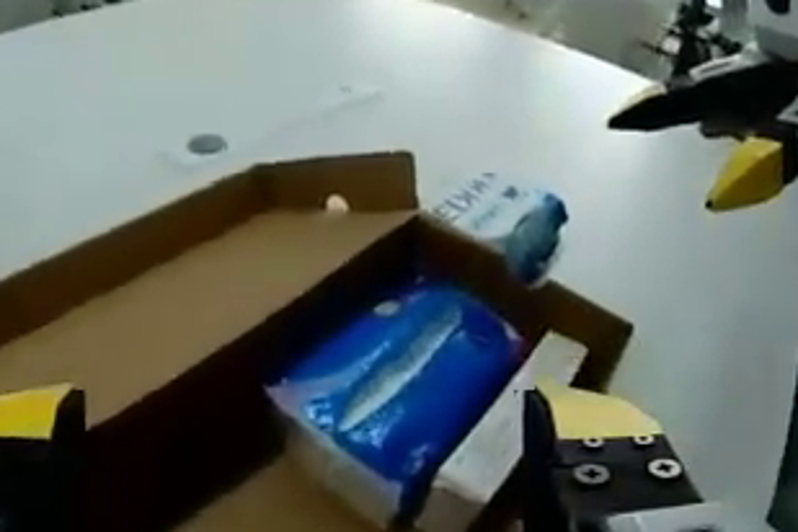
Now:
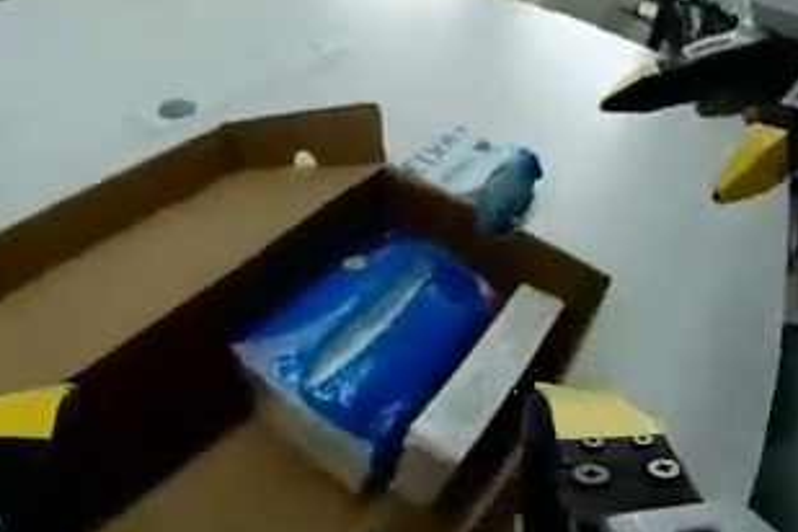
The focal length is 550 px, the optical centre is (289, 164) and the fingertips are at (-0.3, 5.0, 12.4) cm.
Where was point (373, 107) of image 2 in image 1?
[407, 155]
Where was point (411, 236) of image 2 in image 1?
[442, 282]
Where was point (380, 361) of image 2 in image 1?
[410, 405]
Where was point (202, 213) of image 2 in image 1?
[235, 252]
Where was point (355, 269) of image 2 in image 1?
[386, 315]
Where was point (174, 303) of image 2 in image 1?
[212, 347]
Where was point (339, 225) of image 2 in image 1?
[371, 272]
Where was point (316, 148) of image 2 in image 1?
[349, 193]
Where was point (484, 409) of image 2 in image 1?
[510, 451]
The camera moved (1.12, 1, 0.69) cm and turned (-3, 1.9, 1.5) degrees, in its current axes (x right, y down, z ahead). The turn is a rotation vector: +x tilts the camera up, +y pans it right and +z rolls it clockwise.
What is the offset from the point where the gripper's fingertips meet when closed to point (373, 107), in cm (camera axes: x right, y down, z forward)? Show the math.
Same point in image 1: (407, 155)
Lens distortion: too large to triangulate
Depth ~ 33.3 cm
Right of the camera = (x - centre x) * depth / focal length = (373 - 289) * 33.3 / 550 = 5.1 cm
Down from the camera = (y - centre y) * depth / focal length = (107 - 164) * 33.3 / 550 = -3.5 cm
From the fingertips = (right, down, depth) - fingertips = (5.1, -3.5, 33.3) - (-0.3, 5.0, 12.4) = (5.4, -8.5, 20.9) cm
Between the fingers? no
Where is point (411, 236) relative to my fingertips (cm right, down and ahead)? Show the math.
Same point in image 1: (442, 282)
Lens distortion: too large to triangulate
Depth ~ 32.2 cm
Right of the camera ~ 7.3 cm
Down from the camera ~ 4.3 cm
From the fingertips = (right, down, depth) - fingertips = (7.3, 4.3, 32.2) - (-0.3, 5.0, 12.4) = (7.6, -0.7, 19.8) cm
Between the fingers? no
